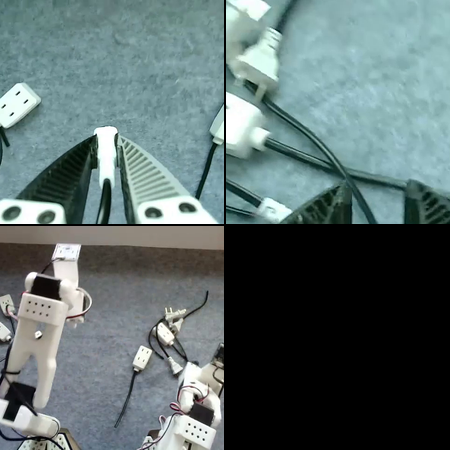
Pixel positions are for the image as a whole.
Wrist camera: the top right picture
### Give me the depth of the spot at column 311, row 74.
21.8 centimeters

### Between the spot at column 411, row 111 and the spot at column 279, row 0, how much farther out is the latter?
4.7 centimeters

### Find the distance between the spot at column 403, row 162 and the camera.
18.6 centimeters

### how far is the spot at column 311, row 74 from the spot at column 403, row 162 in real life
8.0 centimeters

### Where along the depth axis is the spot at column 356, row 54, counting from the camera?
22.0 centimeters

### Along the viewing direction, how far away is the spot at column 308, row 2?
24.2 centimeters

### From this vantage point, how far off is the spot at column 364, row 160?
19.0 centimeters

